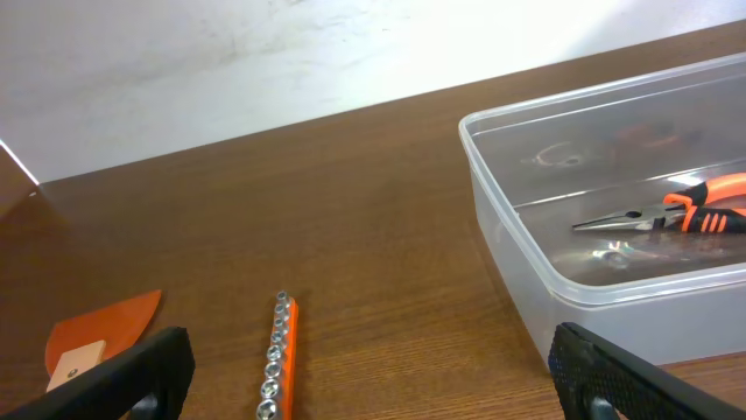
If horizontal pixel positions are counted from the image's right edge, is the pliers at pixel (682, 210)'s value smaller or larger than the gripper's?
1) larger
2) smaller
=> 2
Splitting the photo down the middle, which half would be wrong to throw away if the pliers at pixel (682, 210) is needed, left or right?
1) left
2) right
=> 2
